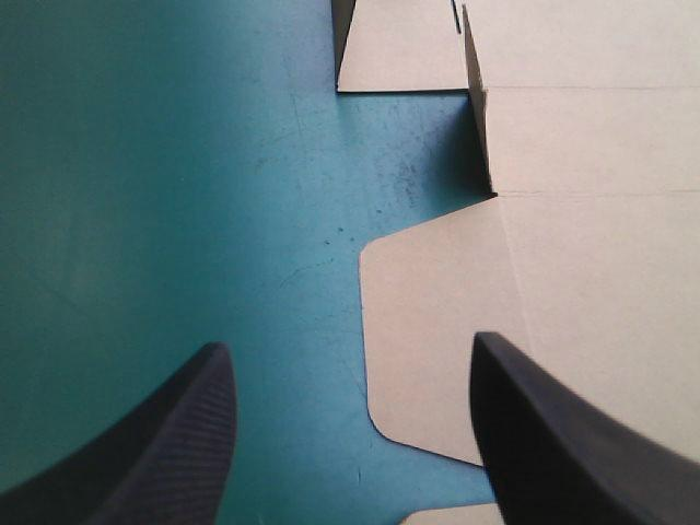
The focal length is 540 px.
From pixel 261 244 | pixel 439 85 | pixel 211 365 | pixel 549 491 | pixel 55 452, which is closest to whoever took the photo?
pixel 549 491

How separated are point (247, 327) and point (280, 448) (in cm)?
7.2

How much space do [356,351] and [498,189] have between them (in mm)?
151

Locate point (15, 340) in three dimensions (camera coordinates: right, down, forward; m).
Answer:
(-0.193, 0.062, 0.320)

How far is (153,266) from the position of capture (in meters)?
0.344

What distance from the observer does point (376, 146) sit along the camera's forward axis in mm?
391

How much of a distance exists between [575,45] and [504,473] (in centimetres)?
42.8

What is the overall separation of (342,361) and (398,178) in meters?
0.135

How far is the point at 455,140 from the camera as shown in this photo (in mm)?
395

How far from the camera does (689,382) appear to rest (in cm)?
31.7

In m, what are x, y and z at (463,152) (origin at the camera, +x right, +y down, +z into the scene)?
(0.085, -0.060, 0.390)

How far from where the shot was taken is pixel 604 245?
35.7 cm

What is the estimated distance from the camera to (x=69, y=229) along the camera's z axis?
0.354 m

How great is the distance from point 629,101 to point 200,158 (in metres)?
0.323

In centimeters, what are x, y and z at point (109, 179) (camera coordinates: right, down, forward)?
(-16.1, -3.8, 37.2)

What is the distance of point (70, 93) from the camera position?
1.334 feet

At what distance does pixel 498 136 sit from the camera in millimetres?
397

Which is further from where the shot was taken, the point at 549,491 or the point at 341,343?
the point at 341,343

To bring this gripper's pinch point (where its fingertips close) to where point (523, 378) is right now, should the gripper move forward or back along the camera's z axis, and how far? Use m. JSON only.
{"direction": "back", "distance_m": 0.026}

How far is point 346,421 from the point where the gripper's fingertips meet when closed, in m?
0.197

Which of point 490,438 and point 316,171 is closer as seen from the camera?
point 490,438

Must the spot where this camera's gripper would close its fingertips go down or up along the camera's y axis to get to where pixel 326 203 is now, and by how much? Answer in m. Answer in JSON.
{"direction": "up", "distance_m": 0.053}

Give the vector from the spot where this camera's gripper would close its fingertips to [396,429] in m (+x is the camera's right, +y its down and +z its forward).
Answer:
(0.027, 0.076, 0.181)

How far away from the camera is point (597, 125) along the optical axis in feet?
1.325

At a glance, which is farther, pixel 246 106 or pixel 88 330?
pixel 246 106

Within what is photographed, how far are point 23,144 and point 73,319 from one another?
0.143 m

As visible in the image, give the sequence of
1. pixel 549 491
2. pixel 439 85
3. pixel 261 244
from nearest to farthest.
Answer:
pixel 549 491, pixel 261 244, pixel 439 85
